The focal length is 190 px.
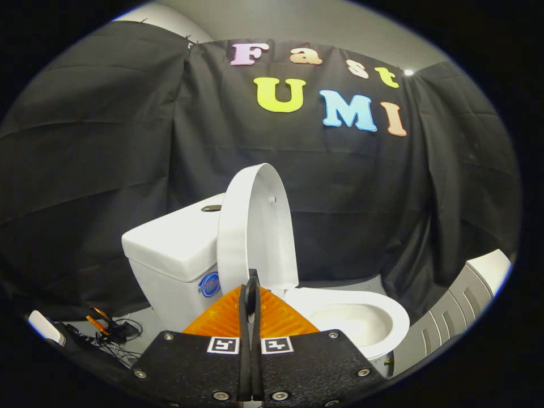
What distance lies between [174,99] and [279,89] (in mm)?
681

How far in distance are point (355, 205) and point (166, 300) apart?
1.173 metres

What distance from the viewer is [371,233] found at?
117.5cm

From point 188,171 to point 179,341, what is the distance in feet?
3.484

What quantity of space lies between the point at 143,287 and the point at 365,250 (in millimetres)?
1350

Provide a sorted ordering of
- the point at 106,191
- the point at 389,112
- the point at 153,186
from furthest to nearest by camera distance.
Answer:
the point at 389,112 > the point at 153,186 > the point at 106,191

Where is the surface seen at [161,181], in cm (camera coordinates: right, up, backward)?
(-62.7, 15.8, -91.9)

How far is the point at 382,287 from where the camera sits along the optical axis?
1.126 metres

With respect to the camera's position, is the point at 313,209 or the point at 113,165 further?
the point at 313,209

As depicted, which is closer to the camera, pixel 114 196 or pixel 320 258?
pixel 114 196

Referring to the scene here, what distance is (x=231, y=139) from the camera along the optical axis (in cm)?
102.7

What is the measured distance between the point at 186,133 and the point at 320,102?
2.904ft

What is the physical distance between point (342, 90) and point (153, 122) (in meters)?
1.245

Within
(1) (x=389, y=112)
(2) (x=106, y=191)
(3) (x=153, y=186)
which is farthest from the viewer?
(1) (x=389, y=112)

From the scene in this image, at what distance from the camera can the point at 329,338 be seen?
6.3 centimetres

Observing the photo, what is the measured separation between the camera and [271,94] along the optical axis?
100.7cm

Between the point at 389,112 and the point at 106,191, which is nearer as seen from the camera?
the point at 106,191

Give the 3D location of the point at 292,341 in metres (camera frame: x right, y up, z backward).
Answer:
(0.012, -0.073, -0.063)

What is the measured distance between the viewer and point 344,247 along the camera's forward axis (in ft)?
3.871

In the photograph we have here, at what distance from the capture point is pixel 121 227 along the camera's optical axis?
689 mm

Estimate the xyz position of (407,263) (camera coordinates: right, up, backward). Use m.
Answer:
(1.013, -0.474, -1.025)

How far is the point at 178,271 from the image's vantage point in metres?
0.166

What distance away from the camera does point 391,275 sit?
113.0 cm
